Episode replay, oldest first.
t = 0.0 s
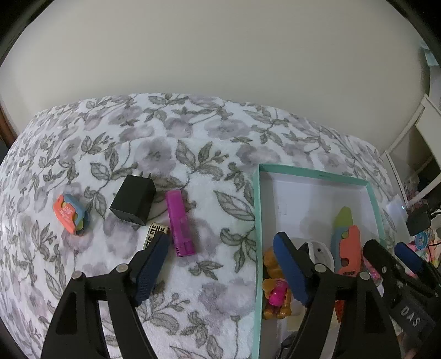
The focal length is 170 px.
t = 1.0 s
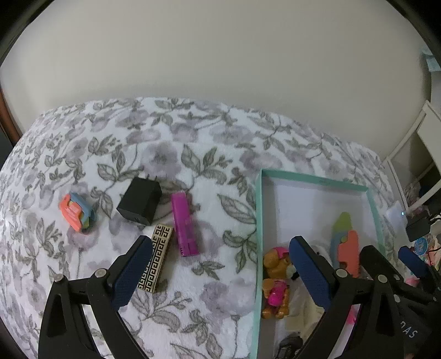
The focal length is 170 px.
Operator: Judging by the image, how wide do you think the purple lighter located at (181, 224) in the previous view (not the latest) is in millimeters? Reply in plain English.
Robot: Edge to edge, the purple lighter located at (181, 224) in the previous view (not the latest) spans 20 mm.
